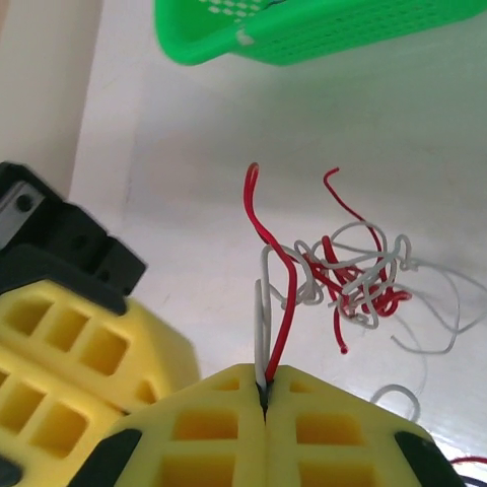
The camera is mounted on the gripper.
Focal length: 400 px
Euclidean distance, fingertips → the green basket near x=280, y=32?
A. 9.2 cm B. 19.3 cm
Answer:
B. 19.3 cm
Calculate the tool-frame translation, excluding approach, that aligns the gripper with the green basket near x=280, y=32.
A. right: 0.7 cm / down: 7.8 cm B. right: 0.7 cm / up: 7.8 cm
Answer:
B. right: 0.7 cm / up: 7.8 cm
